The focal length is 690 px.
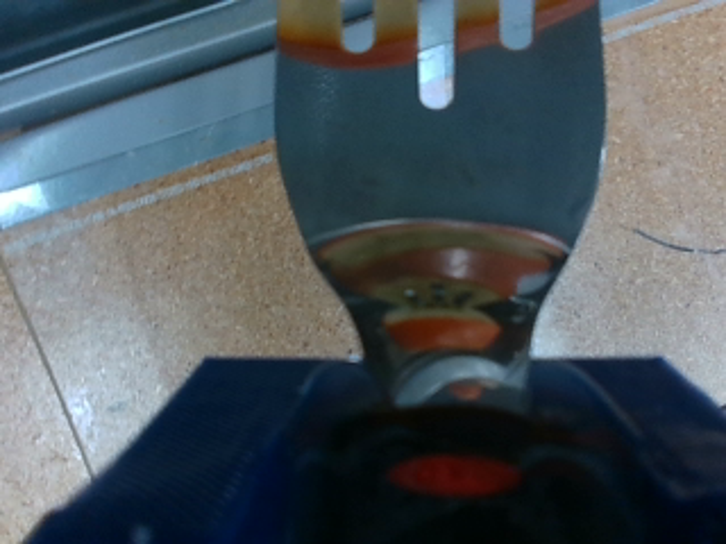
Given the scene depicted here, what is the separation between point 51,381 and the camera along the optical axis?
261mm

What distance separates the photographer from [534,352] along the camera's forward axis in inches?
11.05

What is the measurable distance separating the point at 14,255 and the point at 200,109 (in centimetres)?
11.2

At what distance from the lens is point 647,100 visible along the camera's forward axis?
28.8 centimetres

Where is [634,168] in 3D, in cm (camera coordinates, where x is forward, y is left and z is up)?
(28.7, -10.7, 4.2)

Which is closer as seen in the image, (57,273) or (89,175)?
(89,175)

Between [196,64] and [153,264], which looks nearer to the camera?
[196,64]

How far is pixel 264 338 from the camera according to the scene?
0.884ft

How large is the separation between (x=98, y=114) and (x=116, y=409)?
119mm

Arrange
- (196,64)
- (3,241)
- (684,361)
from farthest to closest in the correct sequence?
(684,361) → (3,241) → (196,64)

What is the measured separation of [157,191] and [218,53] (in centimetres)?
8.9

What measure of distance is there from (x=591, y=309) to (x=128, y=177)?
0.604ft

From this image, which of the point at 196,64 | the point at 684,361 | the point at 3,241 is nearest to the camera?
the point at 196,64

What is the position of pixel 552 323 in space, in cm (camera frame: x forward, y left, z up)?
(28.2, -7.2, -2.1)

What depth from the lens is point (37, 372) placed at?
26.1 cm

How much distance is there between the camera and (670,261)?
0.288m

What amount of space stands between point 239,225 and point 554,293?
0.424ft

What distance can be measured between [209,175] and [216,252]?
0.030 meters

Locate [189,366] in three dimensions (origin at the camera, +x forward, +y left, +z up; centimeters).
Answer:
(26.7, 7.1, -3.7)

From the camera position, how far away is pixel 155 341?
0.265m

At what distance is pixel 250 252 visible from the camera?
0.886ft

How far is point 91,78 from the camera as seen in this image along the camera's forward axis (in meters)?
0.185
